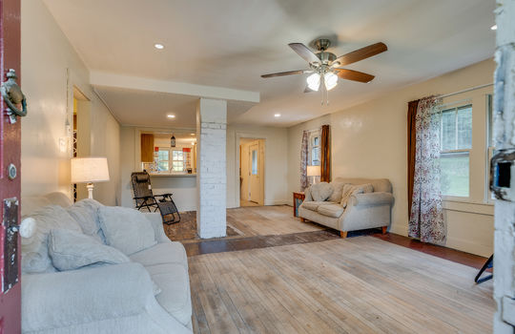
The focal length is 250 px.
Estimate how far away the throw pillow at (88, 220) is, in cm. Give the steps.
Endpoints: (76, 202), (105, 242)
Real size ≈ 35.5 cm
Apparent size = √((105 − 76)² + (242 − 202)²) = 49 px
Depth = focal length × real size / apparent size = 250 × 35.5 / 49 = 181.1 cm
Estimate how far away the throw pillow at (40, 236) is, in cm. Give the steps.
Endpoints: (51, 205), (51, 271)
Real size ≈ 32.5 cm
Apparent size = 271 − 205 = 66 px
Depth = focal length × real size / apparent size = 250 × 32.5 / 66 = 123.1 cm
